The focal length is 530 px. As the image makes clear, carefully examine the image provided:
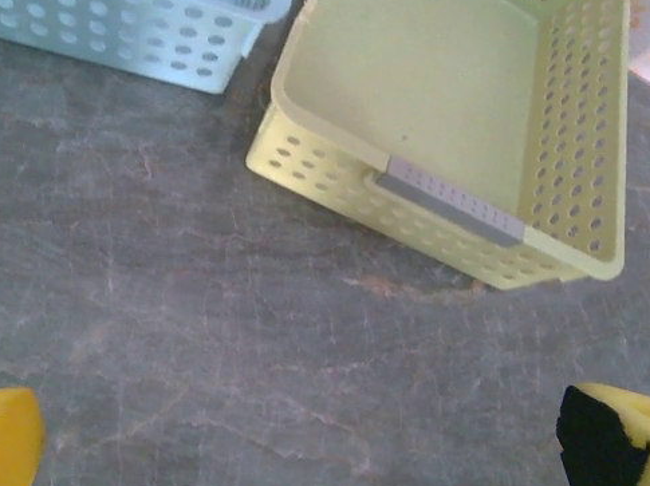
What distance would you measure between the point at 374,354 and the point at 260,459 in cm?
8.7

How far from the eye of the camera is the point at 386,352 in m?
0.31

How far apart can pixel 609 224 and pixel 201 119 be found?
241 mm

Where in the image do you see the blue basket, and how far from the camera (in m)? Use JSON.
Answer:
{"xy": [69, 16], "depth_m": 0.249}

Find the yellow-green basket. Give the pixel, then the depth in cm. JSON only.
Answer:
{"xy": [566, 97], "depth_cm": 39.3}

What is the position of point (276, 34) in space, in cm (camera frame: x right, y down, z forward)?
(-3.3, -14.2, 35.0)

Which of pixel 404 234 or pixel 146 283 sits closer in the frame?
pixel 146 283

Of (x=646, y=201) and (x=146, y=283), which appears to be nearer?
(x=146, y=283)

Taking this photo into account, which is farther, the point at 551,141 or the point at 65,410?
the point at 551,141

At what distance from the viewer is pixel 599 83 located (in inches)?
14.34

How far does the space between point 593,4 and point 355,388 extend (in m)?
0.35

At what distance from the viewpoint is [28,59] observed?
276mm

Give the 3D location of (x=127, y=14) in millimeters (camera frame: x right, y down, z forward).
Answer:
(-96, -112, 245)

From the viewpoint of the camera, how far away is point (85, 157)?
274 millimetres

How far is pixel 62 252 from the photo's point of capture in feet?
0.84

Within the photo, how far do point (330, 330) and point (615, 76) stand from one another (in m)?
0.25

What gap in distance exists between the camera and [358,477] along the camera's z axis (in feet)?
0.94

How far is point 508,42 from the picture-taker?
17.48 inches

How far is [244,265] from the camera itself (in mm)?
293
